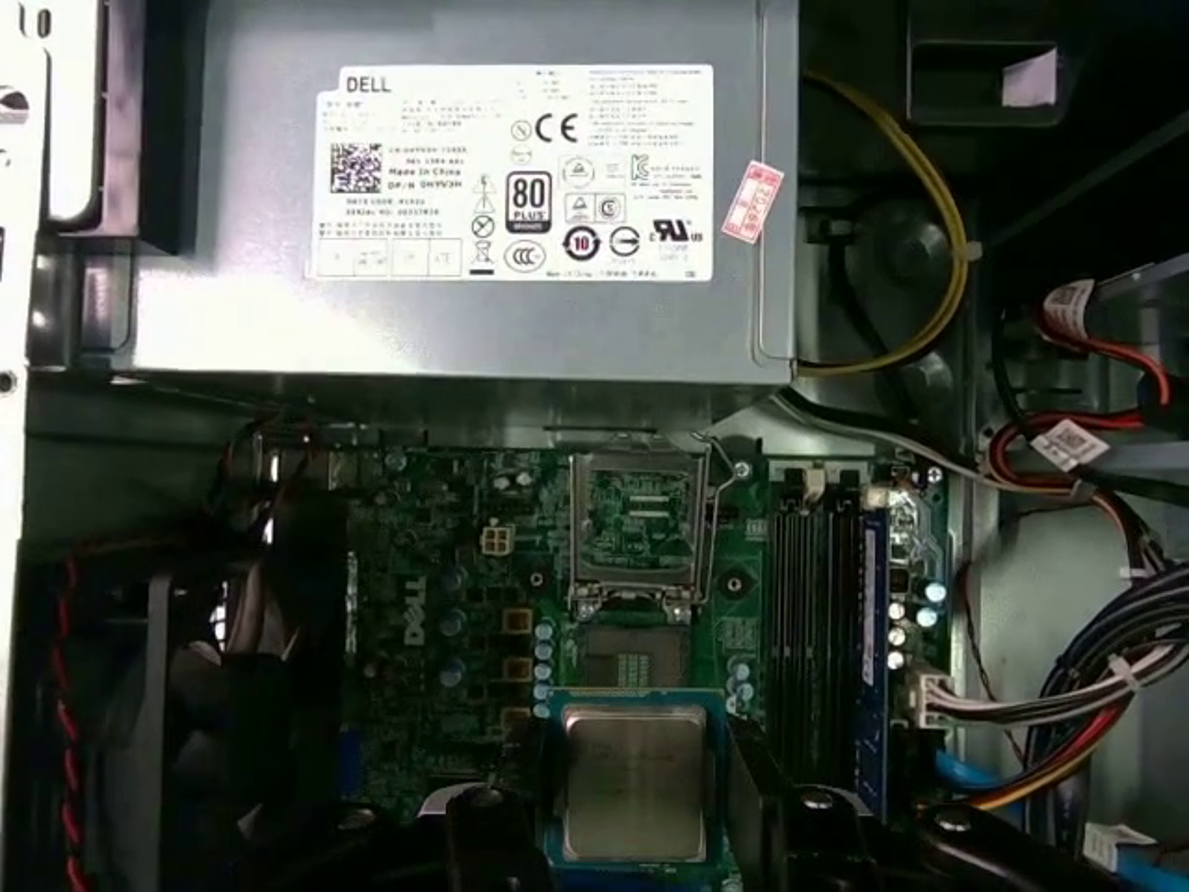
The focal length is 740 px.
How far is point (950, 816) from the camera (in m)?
0.10
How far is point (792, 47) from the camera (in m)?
0.14
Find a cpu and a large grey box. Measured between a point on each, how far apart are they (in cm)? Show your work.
Cpu: at (632, 783), depth: about 15.0 cm
Large grey box: at (244, 186), depth: about 14.3 cm
Gap in the image plane: about 14.3 cm
Depth gap = 15.0 - 14.3 = 0.7 cm
Straight-line distance = sqrt(gap in the image plane^2 + depth gap^2) = sqrt(14.3^2 + 0.7^2) = 14.3 cm
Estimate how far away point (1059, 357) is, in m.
0.28
